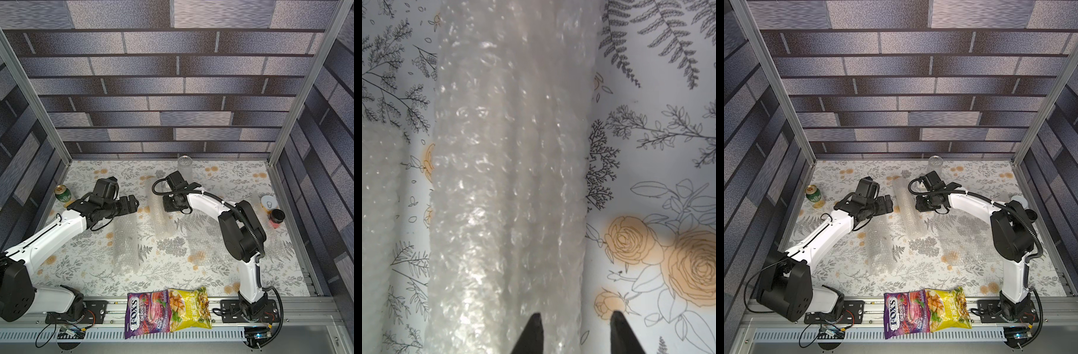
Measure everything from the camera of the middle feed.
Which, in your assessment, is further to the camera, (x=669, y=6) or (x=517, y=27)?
(x=669, y=6)

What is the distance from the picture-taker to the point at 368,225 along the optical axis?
0.588 ft

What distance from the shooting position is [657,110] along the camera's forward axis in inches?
5.27

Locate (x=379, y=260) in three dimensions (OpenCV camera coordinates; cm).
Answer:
(-11.1, 5.6, 19.2)

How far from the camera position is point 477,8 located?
11.0cm

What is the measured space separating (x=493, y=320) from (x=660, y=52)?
15.4 centimetres

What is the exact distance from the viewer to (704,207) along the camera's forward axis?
4.84 inches

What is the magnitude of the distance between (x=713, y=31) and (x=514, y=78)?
10.9 centimetres

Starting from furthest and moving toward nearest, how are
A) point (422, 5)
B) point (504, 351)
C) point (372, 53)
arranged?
point (372, 53)
point (422, 5)
point (504, 351)

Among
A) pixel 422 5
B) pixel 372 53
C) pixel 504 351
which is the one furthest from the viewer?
pixel 372 53

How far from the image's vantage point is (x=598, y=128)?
14.8 centimetres

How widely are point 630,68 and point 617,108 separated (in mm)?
22

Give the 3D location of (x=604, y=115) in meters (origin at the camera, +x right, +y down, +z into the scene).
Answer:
(0.040, -0.034, 0.146)

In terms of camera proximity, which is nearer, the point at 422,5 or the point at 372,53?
the point at 422,5

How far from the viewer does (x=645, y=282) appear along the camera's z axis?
13.5cm

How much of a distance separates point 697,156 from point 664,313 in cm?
8.5

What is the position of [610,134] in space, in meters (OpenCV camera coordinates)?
(0.044, -0.024, 0.145)

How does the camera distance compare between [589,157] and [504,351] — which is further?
[589,157]

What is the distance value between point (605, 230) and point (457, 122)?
9.7 cm

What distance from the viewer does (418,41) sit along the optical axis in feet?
0.68

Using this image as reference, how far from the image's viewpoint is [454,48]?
11.6 cm

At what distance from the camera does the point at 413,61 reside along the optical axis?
0.21 metres
